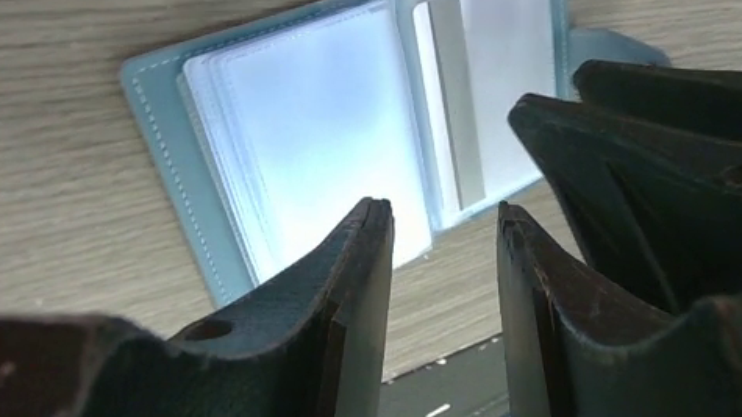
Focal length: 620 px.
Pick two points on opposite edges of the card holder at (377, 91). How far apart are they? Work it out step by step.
Real span ≈ 18.1 cm
Edges: (168, 191), (640, 44)
Span in pixels = √((640 - 168)² + (191 - 44)²) = 494 px
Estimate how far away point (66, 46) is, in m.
0.155
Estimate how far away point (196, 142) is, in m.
0.175
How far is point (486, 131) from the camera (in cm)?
23.8
